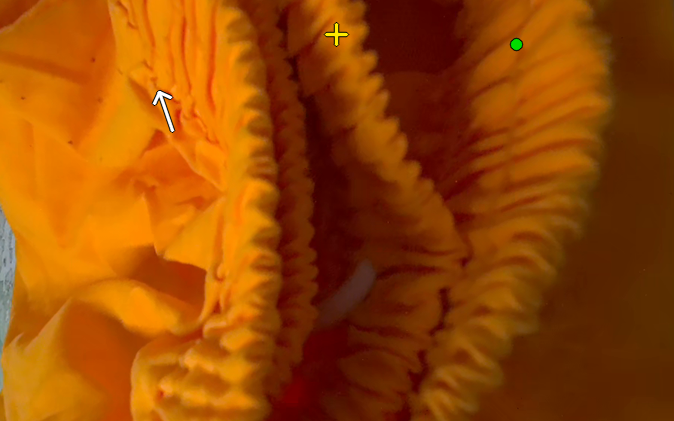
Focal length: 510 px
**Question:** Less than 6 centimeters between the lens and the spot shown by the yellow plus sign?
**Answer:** No.

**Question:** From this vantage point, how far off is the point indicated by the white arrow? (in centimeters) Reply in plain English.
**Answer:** 10.3 centimeters or so.

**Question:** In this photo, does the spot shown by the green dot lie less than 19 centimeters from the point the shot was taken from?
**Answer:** Yes.

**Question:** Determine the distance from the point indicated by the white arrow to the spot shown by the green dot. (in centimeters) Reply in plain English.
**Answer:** I get 6.5 centimeters.

